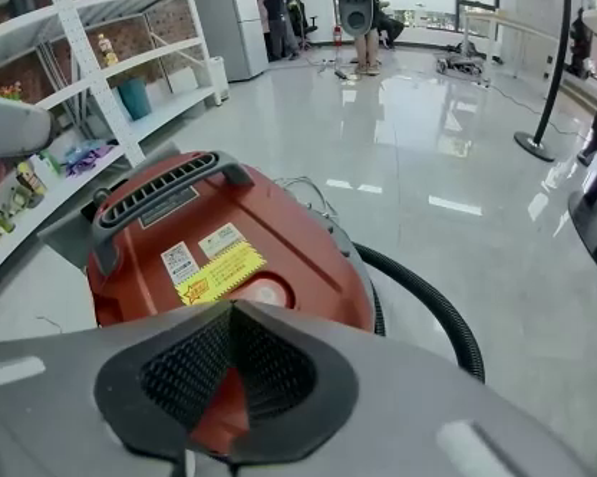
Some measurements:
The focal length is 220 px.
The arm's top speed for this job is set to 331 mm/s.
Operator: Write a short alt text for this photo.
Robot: Gripper above a vacuum cleaner in a bright room
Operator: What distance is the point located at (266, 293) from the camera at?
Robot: 0.139 m
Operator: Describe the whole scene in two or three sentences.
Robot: A gripper is held above a bulky machine with a carrying grip on top and a ribbed black hose, standing on a glossy tiled floor. White shelves holding assorted items line the left side, with a fridge-like cabinet further back. In the distance there are people, cables on the floor and bright windows.
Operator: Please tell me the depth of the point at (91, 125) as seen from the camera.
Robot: 0.950 m
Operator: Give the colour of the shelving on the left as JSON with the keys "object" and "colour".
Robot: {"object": "shelving", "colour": "white"}
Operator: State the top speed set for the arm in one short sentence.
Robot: The arm's top speed is set to 331 mm/s.
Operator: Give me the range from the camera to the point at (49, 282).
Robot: 0.514 m
